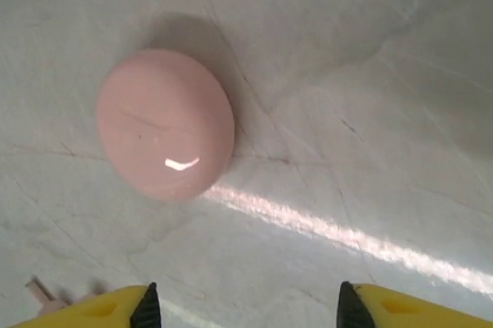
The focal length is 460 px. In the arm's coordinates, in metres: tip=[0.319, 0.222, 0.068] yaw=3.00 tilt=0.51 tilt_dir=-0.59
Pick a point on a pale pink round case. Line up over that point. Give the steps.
Pale pink round case: pixel (166, 121)
Going straight down, the gripper lands at: (329, 208)
Gap right in the picture: about -0.043 m
Gap up in the picture: about 0.027 m
Picture right, in the arm's axes = (cos(yaw), sin(yaw)) = (cos(3.00), sin(3.00)) = (-0.990, 0.141)
Picture up, in the arm's axes = (-sin(yaw), cos(yaw)) = (-0.141, -0.990)
Move = gap right * picture right + gap up * picture up = -0.043 * (-0.990, 0.141) + 0.027 * (-0.141, -0.990) = (0.039, -0.033) m
Goal = tip + move = (0.319, 0.222) + (0.039, -0.033) = (0.358, 0.189) m
Distance to move = sqrt(0.039^2 + (-0.033)^2) = 0.051 m
Lined up before moving (within 0.02 m)? 0.051 >= 0.02, so no
